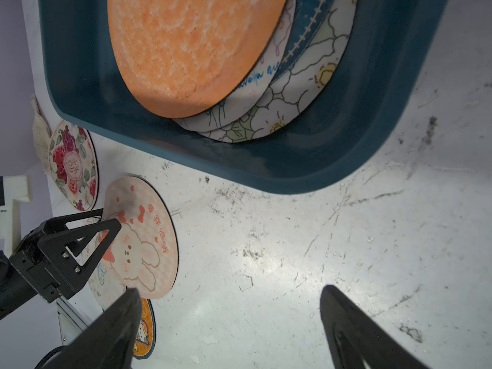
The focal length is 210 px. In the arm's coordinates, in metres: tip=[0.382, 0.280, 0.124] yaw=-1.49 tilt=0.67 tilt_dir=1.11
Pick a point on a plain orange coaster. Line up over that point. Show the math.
Plain orange coaster: pixel (188, 46)
Going straight down, the gripper lands at: (298, 229)
Error right in the picture ≈ -0.089 m
Error up in the picture ≈ 0.146 m
Picture right, in the arm's axes = (cos(yaw), sin(yaw)) = (cos(-1.49), sin(-1.49)) = (0.081, -0.997)
Picture up, in the arm's axes = (-sin(yaw), cos(yaw)) = (0.997, 0.081)
Move = error right * picture right + error up * picture up = -0.089 * (0.081, -0.997) + 0.146 * (0.997, 0.081) = (0.138, 0.101) m
Goal = tip + move = (0.382, 0.280) + (0.138, 0.101) = (0.520, 0.381) m
Distance to move = sqrt(0.138^2 + 0.101^2) = 0.171 m
Lined up before the move (within 0.02 m)? 0.171 >= 0.02, so no
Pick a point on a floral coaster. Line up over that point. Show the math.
Floral coaster: pixel (71, 152)
Going straight down, the gripper lands at: (298, 229)
Error right in the picture ≈ -0.429 m
Error up in the picture ≈ 0.058 m
Picture right, in the arm's axes = (cos(yaw), sin(yaw)) = (cos(-1.49), sin(-1.49)) = (0.081, -0.997)
Picture up, in the arm's axes = (-sin(yaw), cos(yaw)) = (0.997, 0.081)
Move = error right * picture right + error up * picture up = -0.429 * (0.081, -0.997) + 0.058 * (0.997, 0.081) = (0.023, 0.432) m
Goal = tip + move = (0.382, 0.280) + (0.023, 0.432) = (0.405, 0.712) m
Distance to move = sqrt(0.023^2 + 0.432^2) = 0.433 m
Lined up before the move (within 0.02 m)? 0.433 >= 0.02, so no
